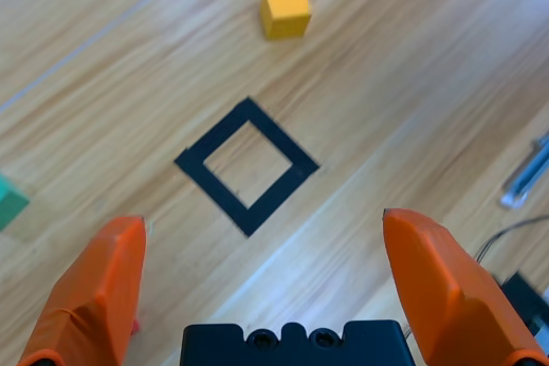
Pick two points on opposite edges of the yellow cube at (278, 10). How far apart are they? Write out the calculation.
Physical size: about 4.7 cm
Edge pixels: (262, 13), (309, 7)
Size in pixels = sqrt((309 - 262)^2 + (13 - 7)^2) = 47 px
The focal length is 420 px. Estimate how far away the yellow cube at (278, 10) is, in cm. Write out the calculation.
Depth = focal length * physical size / size in pixels = 420 * 4.7 / 47 = 42.0 cm
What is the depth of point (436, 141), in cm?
42.3
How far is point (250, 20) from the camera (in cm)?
44.1
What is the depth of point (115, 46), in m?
0.42
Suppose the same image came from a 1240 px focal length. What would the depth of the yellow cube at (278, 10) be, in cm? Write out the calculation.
Depth = focal length * physical size / size in pixels = 1240 * 4.7 / 47 = 124.0 cm
